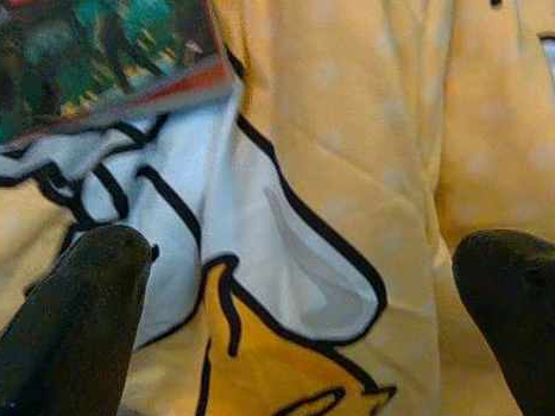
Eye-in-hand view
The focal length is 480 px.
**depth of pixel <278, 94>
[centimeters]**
It's about 21.7 cm away.

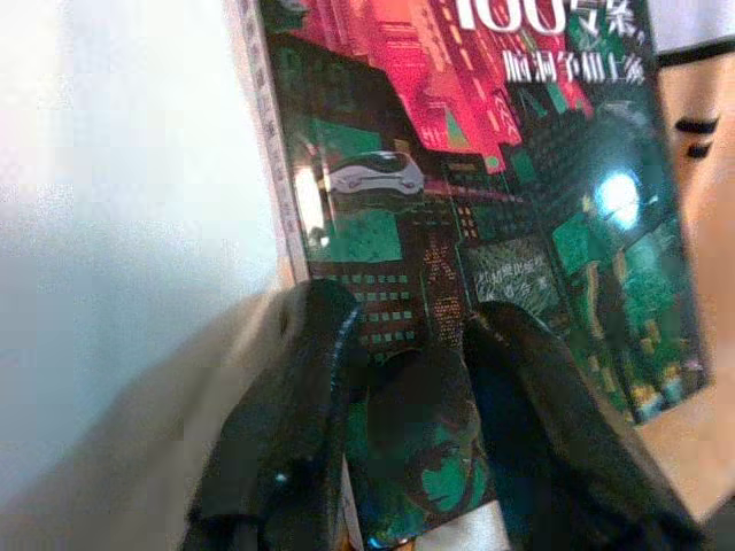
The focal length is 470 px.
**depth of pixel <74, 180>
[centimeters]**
It's about 8.6 cm away.

